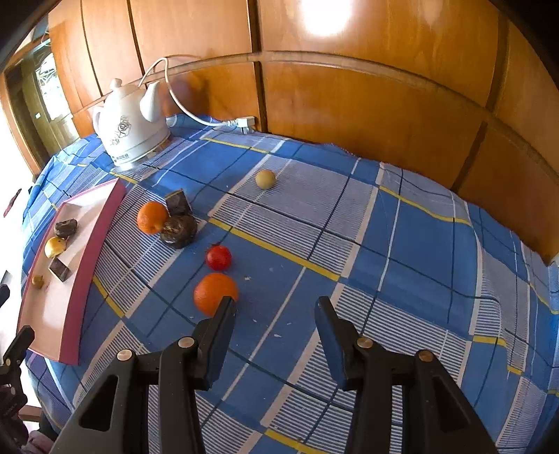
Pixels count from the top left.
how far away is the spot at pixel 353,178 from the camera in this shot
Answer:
Approximately 0.281 m.
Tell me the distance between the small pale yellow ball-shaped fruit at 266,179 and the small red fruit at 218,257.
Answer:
Approximately 0.125 m.
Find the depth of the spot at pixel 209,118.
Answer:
Approximately 0.427 m.
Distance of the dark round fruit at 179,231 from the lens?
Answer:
Approximately 0.218 m.
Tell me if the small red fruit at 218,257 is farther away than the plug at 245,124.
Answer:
No.
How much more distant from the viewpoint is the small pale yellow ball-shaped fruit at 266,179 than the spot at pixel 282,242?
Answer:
Approximately 0.039 m.
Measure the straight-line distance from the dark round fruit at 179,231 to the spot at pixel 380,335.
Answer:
Approximately 0.228 m.
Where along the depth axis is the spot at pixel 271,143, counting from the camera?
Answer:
Approximately 0.347 m.
